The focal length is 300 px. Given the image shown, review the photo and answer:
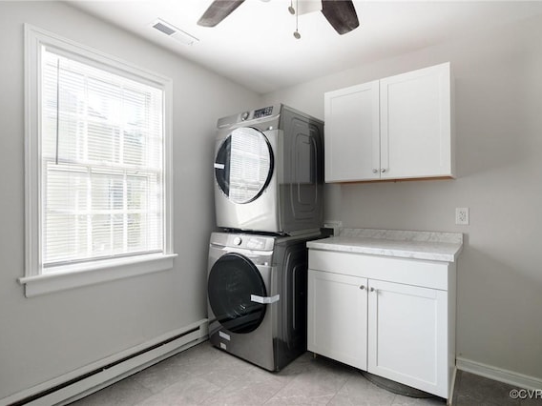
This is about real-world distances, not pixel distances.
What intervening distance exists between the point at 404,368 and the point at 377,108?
1718mm

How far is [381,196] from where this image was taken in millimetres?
2557

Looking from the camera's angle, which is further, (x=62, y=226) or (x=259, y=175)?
(x=259, y=175)

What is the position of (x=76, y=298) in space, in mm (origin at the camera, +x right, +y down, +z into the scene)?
(-1205, 594, 1848)

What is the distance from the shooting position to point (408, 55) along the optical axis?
245 centimetres

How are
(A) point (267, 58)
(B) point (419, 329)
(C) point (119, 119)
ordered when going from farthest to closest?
(A) point (267, 58) → (C) point (119, 119) → (B) point (419, 329)

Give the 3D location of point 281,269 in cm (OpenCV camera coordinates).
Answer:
(7, 48, 217)

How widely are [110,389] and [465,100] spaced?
3126 mm

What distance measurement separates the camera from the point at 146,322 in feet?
7.29

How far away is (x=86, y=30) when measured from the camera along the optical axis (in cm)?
191

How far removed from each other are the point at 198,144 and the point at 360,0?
1589 mm

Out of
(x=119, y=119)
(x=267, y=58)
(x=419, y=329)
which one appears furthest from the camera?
(x=267, y=58)

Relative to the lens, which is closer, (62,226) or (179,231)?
(62,226)

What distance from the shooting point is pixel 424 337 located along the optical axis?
1773 mm

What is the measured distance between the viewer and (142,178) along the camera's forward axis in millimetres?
2257

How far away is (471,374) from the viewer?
84.1 inches

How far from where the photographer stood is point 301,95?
3.04m

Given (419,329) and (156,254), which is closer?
(419,329)

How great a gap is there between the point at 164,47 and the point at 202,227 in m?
1.49

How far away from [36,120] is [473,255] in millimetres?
2920

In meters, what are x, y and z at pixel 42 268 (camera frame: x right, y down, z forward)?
(-1.32, 0.38, 1.72)

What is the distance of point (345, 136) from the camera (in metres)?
2.35

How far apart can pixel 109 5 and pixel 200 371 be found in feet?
8.16
